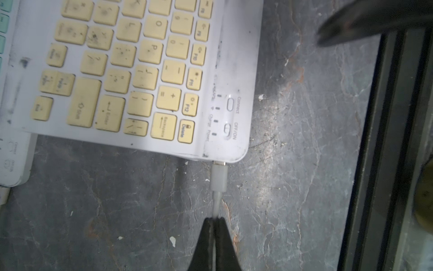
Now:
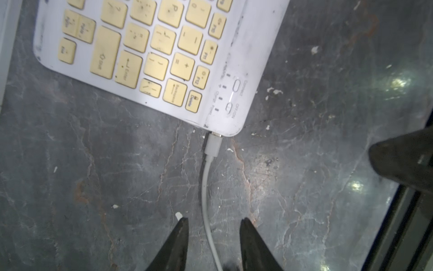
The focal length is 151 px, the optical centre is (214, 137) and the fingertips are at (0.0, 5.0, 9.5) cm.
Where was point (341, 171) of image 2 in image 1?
[301, 185]
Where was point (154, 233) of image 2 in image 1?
[154, 257]
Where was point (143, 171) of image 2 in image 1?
[140, 206]
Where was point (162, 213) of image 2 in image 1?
[159, 239]
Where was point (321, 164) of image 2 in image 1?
[283, 182]
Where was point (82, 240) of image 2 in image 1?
[94, 270]
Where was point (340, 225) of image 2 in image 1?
[310, 230]
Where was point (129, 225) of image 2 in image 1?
[132, 253]
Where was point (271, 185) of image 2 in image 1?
[245, 204]
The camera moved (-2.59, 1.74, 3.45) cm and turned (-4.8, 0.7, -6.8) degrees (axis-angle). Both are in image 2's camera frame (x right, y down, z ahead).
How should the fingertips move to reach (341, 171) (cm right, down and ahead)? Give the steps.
Same point in image 1: (301, 185)
Lens distortion: small
Without the rotation = (301, 185) rotated by (4.8, -0.7, 6.8) degrees = (291, 181)
Disparity in x = 291 - 341 = -50 px
Pixels from centre = 291 - 214 = 77 px
Depth = (focal length · move right - pixels from centre · move ahead) / disparity = (151 · (-2.59) - 77 · 3.45) / (-50) = (-391.09 - 265.65) / (-50) = -656.74 / (-50) = 13.1 cm
Right of the camera ≈ 11.0 cm
Down from the camera ≈ 2.8 cm
From the fingertips = (right, down, depth) - fingertips = (11.0, 2.8, 13.1) - (0.0, 5.0, 9.5) = (11.0, -2.2, 3.6) cm
Between the fingers? no
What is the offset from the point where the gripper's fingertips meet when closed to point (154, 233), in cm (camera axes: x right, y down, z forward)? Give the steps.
Same point in image 1: (154, 257)
Lens distortion: small
Without the rotation = (154, 257) rotated by (4.8, -0.7, 6.8) degrees = (143, 231)
Disparity in x = 143 - 154 = -11 px
Pixels from centre = 143 - 214 = -71 px
Depth = (focal length · move right - pixels from centre · move ahead) / disparity = (151 · (-2.59) - (-71) · 3.45) / (-11) = (-391.09 - (-244.95)) / (-11) = -146.14 / (-11) = 13.3 cm
Right of the camera ≈ -5.3 cm
Down from the camera ≈ 7.9 cm
From the fingertips = (right, down, depth) - fingertips = (-5.3, 7.9, 13.3) - (0.0, 5.0, 9.5) = (-5.3, 2.9, 3.8) cm
Between the fingers? no
